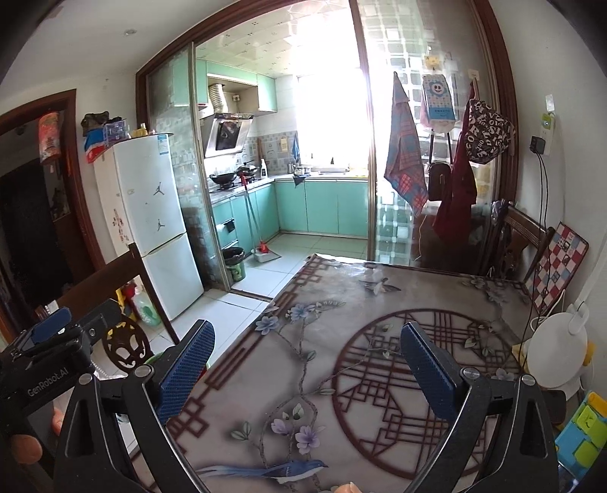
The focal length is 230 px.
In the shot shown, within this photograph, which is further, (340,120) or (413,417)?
(340,120)

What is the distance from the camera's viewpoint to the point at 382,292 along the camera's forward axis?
63.3cm

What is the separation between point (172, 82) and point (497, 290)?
245.4 cm

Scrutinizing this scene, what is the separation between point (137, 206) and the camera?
1.298m

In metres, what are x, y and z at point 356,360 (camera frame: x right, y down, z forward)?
(0.106, 0.212, 0.434)

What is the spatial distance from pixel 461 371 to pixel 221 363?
48.4 centimetres

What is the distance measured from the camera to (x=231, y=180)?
2482 mm

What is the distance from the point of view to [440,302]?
0.553 metres

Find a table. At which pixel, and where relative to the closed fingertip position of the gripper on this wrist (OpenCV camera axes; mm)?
(342, 334), offset (84, 141, 377)

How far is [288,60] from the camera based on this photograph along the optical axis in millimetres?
2079

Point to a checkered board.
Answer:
(558, 266)

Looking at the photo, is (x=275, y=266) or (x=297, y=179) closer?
(x=275, y=266)

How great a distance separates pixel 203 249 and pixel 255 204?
0.884 metres

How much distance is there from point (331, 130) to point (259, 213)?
148.8 cm

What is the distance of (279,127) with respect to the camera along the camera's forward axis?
306.7 centimetres

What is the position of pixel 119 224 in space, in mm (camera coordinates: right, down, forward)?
(-1382, -235, 1338)

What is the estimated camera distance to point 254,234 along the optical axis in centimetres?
255.6

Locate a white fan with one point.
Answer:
(558, 353)

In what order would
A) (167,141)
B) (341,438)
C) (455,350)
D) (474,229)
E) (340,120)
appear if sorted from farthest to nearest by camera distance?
(340,120) > (167,141) > (474,229) > (455,350) > (341,438)

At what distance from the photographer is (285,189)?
2.880 m
